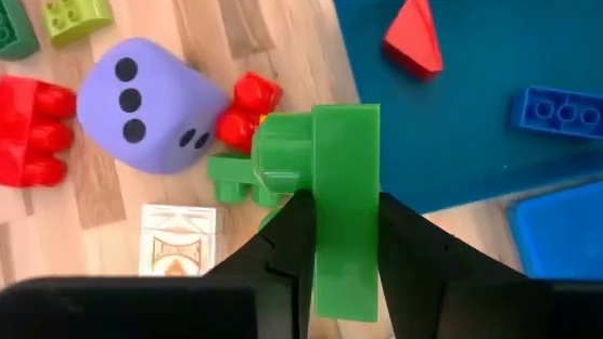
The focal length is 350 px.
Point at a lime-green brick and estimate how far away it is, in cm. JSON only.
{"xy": [76, 14], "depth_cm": 31.3}
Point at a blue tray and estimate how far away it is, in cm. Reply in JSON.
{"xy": [546, 12], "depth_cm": 28.7}
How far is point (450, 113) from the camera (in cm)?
29.2
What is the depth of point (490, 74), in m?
0.290
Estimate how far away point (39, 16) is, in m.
0.340
